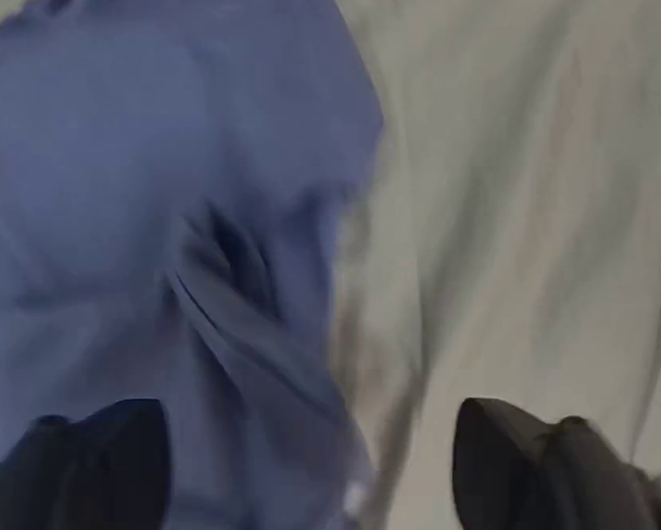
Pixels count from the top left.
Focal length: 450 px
- Report the point-to-point distance between the spot at pixel (438, 17) and the spot at pixel (246, 232).
(A) 4.7 in
(B) 6.6 in
(C) 9.3 in
(D) 3.4 in
- (B)
- What depth would a depth sensor at the camera report for the spot at pixel (438, 17)?
(A) 9.2 in
(B) 16.6 in
- (A)
- Given 21 in, is the spot at pixel (575, 42) nearer the camera than that?
(A) No
(B) Yes
- (B)
- Let me know the depth of the spot at pixel (163, 321).
(A) 21.3 in
(B) 12.9 in
(C) 7.9 in
- (C)
- What depth does the camera see the spot at pixel (634, 284) at?
(A) 3.3 in
(B) 6.9 in
- (B)
